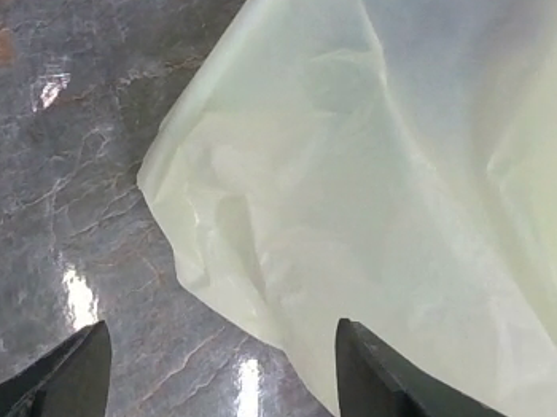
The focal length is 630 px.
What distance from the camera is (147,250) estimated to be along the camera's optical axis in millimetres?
277

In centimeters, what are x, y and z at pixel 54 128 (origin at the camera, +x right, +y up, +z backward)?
(-8.5, 3.0, -23.4)

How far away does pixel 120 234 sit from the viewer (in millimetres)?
266

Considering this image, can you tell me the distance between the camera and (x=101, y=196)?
0.254m

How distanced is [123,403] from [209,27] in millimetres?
179

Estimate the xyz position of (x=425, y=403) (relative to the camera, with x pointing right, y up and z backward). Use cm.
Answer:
(2.2, -2.9, -9.4)

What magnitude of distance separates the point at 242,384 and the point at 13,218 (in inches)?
6.60

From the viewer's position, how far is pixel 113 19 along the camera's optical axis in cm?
23.6

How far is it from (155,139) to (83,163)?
3.3 cm

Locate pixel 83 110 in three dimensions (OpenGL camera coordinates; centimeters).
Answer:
(-7.5, 3.8, -23.9)

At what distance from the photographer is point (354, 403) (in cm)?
12.5

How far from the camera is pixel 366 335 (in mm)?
132

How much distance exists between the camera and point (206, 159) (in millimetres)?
263

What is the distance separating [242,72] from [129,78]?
0.046 m

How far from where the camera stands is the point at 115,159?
25.4 cm

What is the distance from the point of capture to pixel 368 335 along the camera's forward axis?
0.132m
